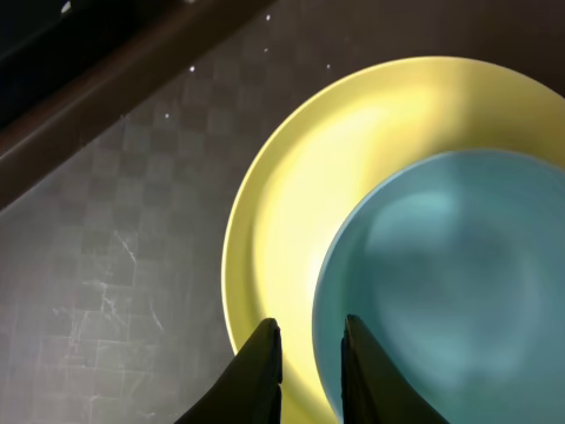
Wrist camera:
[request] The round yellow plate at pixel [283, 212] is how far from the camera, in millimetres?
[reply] 177 mm
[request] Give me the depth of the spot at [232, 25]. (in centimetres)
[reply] 18.0 cm
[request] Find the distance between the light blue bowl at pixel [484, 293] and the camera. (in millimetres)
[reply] 163 mm
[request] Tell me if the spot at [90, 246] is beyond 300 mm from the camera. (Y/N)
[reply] N
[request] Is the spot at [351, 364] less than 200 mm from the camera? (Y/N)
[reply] Y
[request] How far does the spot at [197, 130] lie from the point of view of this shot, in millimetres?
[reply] 181 mm
